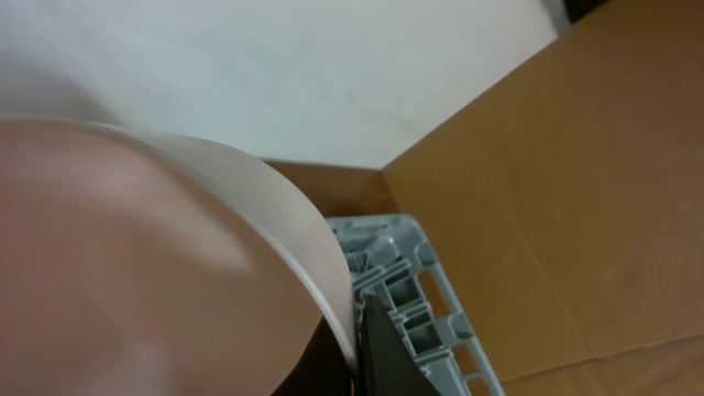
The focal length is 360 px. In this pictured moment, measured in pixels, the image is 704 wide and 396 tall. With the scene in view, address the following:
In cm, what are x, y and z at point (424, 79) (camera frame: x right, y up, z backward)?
(9.7, 14.9, -45.7)

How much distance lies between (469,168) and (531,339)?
27.2cm

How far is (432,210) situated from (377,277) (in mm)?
211

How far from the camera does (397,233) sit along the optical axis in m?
0.471

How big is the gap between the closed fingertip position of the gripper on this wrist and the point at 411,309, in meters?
0.386

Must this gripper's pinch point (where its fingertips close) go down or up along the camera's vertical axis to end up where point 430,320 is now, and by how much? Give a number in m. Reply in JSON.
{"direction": "down", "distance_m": 0.120}

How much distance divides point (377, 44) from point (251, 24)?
134mm

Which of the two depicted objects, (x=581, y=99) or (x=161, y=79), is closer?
(x=161, y=79)

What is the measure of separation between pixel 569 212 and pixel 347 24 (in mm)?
400

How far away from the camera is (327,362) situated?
6.3 cm

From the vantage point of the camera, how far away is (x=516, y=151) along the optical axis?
54.4 centimetres

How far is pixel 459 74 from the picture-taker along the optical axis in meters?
0.484

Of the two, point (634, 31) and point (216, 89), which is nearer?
point (216, 89)

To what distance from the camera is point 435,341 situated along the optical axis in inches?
17.29

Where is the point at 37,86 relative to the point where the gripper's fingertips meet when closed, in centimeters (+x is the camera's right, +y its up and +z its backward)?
(-21.2, 11.0, -14.7)

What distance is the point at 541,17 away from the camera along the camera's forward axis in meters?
0.455

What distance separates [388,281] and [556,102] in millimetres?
353

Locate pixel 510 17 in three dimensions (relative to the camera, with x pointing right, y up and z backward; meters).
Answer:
(0.192, 0.212, -0.419)

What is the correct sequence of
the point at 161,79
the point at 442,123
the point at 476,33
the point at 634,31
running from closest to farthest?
1. the point at 161,79
2. the point at 476,33
3. the point at 634,31
4. the point at 442,123

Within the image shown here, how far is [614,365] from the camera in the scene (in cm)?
45.8

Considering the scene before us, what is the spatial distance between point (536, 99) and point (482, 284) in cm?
29.4

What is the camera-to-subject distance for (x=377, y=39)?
0.349 m

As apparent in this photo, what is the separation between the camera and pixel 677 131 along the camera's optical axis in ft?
1.424

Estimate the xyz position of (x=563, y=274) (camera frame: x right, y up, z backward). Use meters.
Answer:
(0.302, -0.110, -0.497)

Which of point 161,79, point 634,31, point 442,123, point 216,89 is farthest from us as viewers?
point 442,123

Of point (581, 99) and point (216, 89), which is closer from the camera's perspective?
point (216, 89)

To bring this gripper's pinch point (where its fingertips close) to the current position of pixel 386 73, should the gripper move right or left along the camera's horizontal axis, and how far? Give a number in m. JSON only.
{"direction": "right", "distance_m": 0.044}
